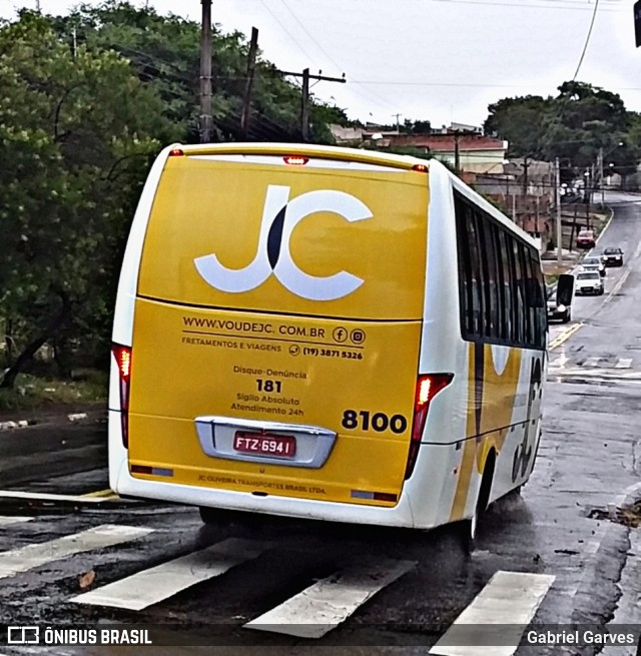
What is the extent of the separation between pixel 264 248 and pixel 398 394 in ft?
4.34

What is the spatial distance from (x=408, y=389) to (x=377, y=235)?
104 cm

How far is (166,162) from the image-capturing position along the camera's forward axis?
28.3 feet

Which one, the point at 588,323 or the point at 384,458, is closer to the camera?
the point at 384,458

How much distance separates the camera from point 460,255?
8.58 metres

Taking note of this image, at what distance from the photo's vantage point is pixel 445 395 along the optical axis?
8.07 meters

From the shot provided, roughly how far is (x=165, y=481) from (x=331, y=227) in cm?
205

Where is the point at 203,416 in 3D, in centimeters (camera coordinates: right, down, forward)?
(-78, 59, 818)

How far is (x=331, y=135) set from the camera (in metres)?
70.8

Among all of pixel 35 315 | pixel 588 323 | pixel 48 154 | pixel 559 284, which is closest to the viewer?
pixel 559 284

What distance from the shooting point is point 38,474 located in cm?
1425

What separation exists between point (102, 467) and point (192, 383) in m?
7.35

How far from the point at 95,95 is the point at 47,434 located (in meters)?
8.22

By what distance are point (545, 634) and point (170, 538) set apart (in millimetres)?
3584

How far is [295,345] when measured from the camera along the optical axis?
26.4ft

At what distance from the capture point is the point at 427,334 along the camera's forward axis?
7961 mm

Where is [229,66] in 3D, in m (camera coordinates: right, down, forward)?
(-4.55, -13.11, 61.06)

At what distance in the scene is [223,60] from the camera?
61062 mm

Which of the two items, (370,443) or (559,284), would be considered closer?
(370,443)

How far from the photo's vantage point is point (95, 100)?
2503 cm

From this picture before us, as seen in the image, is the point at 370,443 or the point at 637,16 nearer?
the point at 370,443

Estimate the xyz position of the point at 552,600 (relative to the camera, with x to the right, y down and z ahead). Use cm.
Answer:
(159, 187, 834)

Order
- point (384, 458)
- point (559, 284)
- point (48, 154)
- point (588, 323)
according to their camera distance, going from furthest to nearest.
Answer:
point (588, 323), point (48, 154), point (559, 284), point (384, 458)
